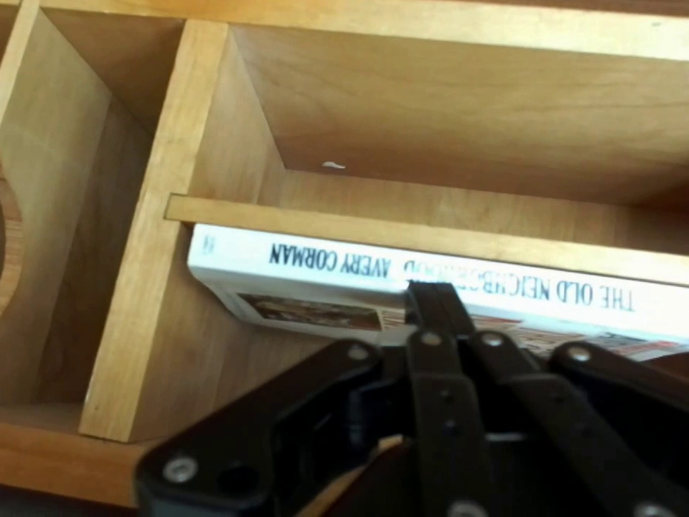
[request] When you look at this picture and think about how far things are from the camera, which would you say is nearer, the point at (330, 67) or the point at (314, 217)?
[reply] The point at (314, 217) is nearer the lens.
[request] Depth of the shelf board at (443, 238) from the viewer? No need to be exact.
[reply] 18 cm.
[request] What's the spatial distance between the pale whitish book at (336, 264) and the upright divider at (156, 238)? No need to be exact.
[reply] Just about 6 cm.
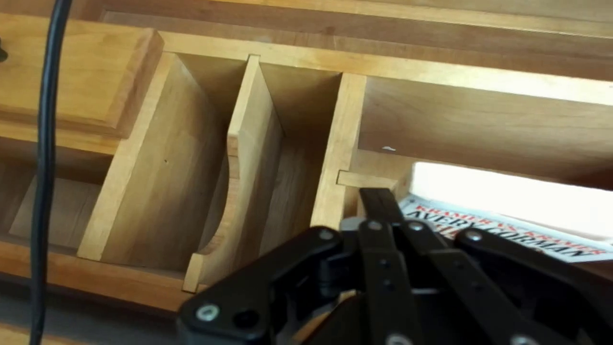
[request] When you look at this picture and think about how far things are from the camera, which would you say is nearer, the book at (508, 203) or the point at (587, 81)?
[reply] The book at (508, 203) is nearer the lens.
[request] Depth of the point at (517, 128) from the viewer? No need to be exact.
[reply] 28 cm.
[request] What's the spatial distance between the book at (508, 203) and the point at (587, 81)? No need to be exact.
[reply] Just about 14 cm.
